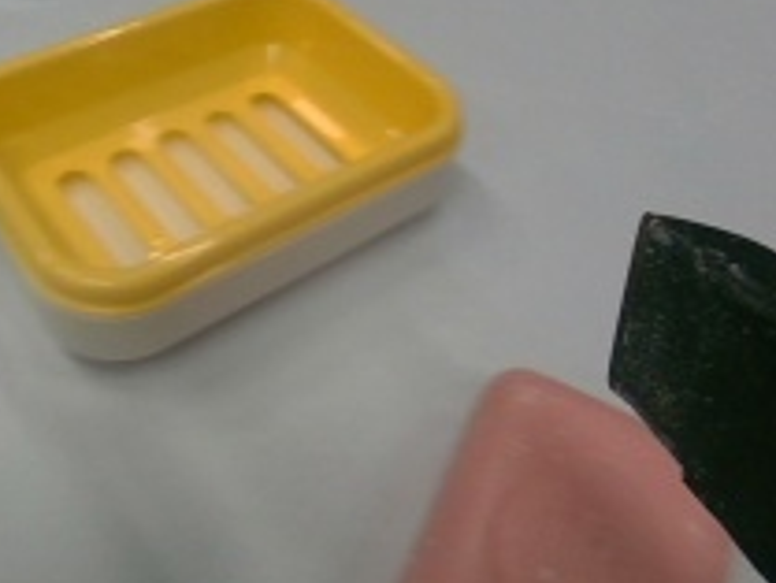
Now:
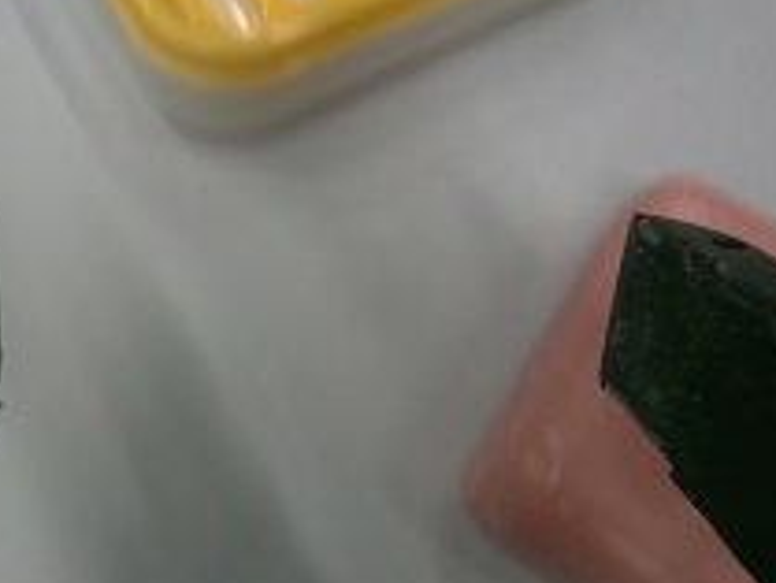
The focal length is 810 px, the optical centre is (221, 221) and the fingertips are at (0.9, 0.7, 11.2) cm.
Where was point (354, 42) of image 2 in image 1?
[229, 269]
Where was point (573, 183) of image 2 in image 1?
[436, 384]
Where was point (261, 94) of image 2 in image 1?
[152, 319]
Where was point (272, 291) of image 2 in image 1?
[174, 504]
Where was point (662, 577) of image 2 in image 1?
out of view
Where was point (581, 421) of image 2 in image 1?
out of view
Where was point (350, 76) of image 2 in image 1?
[232, 299]
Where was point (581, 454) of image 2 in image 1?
out of view
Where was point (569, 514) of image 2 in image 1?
out of view
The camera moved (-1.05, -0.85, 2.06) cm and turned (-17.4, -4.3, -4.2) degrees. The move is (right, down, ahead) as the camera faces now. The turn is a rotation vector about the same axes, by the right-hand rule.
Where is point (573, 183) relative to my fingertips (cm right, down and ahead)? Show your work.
Same point in image 1: (436, 384)
Lens distortion: small
Without the rotation = (436, 384) rotated by (17.4, 4.3, 4.2) degrees = (495, 154)
Disparity in x = 495 − 573 = -78 px
Pixels from centre = 495 − 221 = 274 px
Depth = (focal length × move right − pixels from centre × move ahead) / disparity = (810 × (-1.05) − 274 × 2.06) / (-78) = (-850.5 − 564.44) / (-78) = -1414.94 / (-78) = 18.1 cm
Right of the camera = (x − centre x) × depth / focal length = (573 − 221) × 18.1 / 810 = 7.9 cm
Down from the camera = (y − centre y) × depth / focal length = (183 − 221) × 18.1 / 810 = -0.8 cm
From the fingertips = (right, down, depth) − fingertips = (7.9, -0.8, 18.1) − (0.9, 0.7, 11.2) = (7.0, -1.5, 6.9) cm
Between the fingers? no
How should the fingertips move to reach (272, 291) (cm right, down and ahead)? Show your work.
Same point in image 1: (174, 504)
Lens distortion: small
Without the rotation = (174, 504) rotated by (17.4, 4.3, 4.2) degrees = (225, 245)
Disparity in x = 225 − 272 = -47 px
Pixels from centre = 225 − 221 = 4 px
Depth = (focal length × move right − pixels from centre × move ahead) / disparity = (810 × (-1.05) − 4 × 2.06) / (-47) = (-850.5 − 8.24) / (-47) = -858.74 / (-47) = 18.3 cm
Right of the camera = (x − centre x) × depth / focal length = (272 − 221) × 18.3 / 810 = 1.2 cm
Down from the camera = (y − centre y) × depth / focal length = (291 − 221) × 18.3 / 810 = 1.6 cm
From the fingertips = (right, down, depth) − fingertips = (1.2, 1.6, 18.3) − (0.9, 0.7, 11.2) = (0.3, 0.9, 7.1) cm
Between the fingers? no
